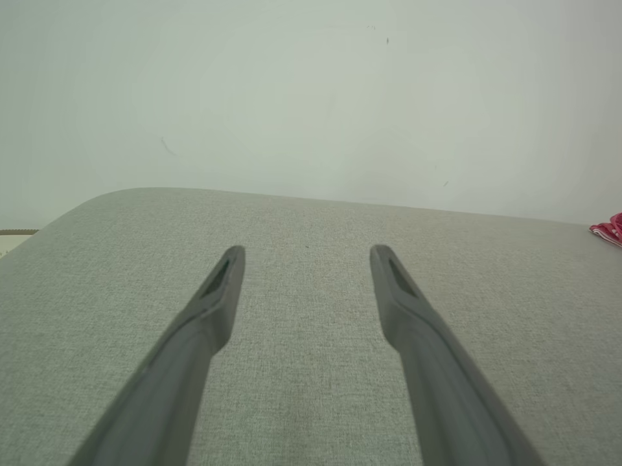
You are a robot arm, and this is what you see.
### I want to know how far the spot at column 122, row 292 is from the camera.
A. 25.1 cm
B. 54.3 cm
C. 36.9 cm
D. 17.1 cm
A.

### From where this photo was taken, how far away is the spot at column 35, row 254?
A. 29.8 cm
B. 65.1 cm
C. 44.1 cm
A.

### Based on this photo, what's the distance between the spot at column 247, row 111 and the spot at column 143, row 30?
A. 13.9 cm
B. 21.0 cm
B.

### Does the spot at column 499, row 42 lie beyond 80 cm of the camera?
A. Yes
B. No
B.

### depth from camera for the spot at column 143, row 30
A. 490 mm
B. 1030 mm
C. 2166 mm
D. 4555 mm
A.

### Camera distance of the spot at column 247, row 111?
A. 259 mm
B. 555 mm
B.

